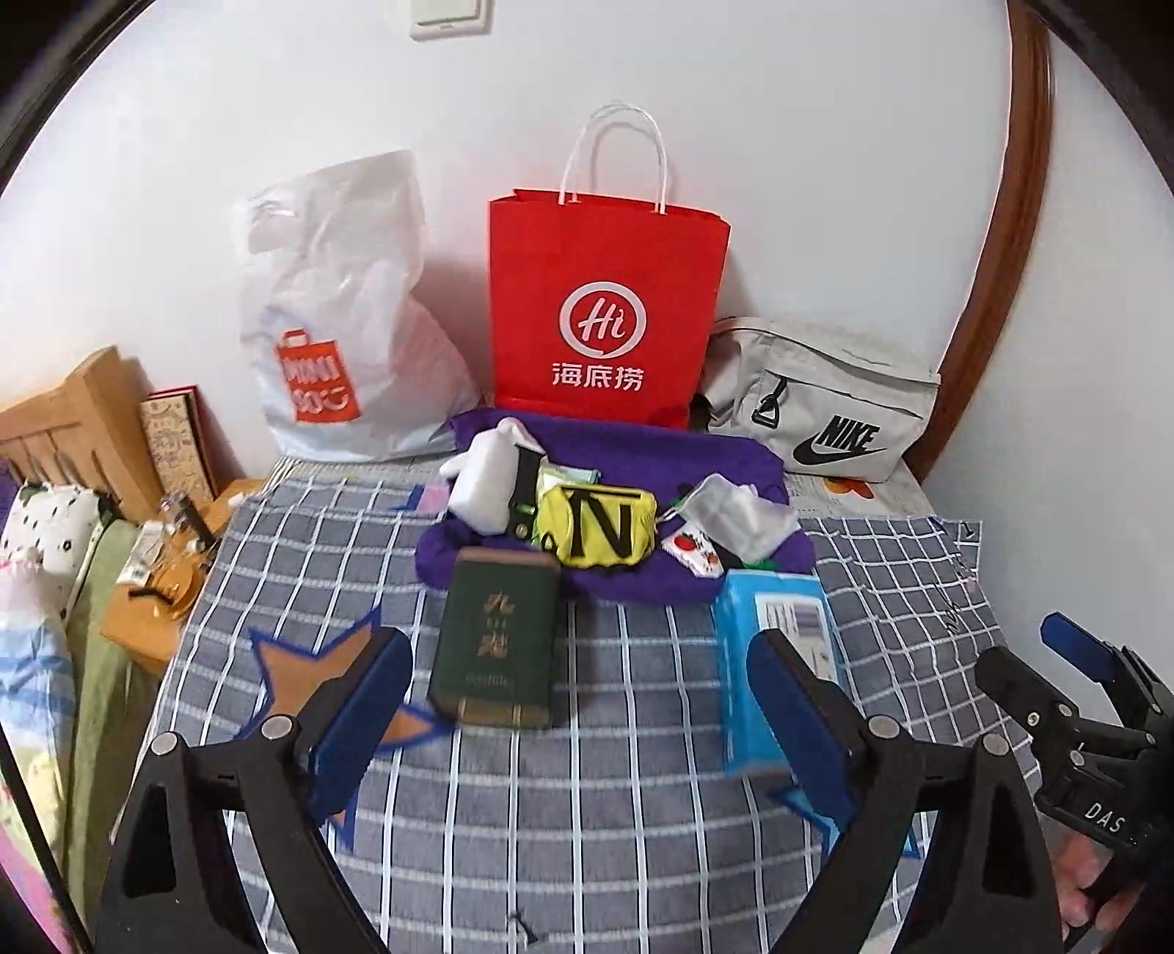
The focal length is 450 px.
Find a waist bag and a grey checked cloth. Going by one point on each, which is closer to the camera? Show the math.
Waist bag: pixel (588, 525), depth ≈ 39.4 cm
Grey checked cloth: pixel (605, 829), depth ≈ 25.2 cm
Comparison: 25.2 < 39.4
Closer to the camera: grey checked cloth
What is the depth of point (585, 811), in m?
0.261
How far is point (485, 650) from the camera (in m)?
0.278
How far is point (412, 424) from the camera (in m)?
0.440
